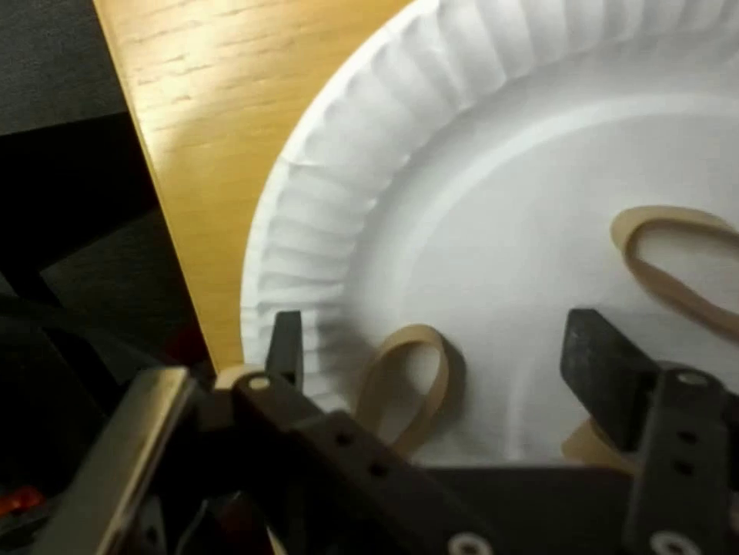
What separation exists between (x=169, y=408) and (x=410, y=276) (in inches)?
3.32

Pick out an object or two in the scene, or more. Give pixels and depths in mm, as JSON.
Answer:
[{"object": "paper plate", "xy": [322, 208], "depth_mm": 160}]

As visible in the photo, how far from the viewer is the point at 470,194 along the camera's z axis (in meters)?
0.158

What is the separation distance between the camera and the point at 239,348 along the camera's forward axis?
0.195 metres

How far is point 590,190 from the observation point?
6.07 inches

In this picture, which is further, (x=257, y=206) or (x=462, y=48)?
(x=257, y=206)

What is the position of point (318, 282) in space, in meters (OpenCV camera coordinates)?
(-0.016, 0.002, 0.172)

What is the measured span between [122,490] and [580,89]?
135 mm

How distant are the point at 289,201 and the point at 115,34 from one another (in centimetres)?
7.2

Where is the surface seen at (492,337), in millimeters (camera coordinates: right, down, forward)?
(37, 18, 174)

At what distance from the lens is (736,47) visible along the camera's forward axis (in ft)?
0.449

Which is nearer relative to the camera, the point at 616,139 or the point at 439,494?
the point at 439,494

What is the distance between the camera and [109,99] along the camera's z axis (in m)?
0.906

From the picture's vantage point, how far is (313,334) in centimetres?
17.9

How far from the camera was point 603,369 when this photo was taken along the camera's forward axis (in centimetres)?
14.9

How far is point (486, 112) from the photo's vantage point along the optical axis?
148mm

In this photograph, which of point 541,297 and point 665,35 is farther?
point 541,297

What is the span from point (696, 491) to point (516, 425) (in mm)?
101
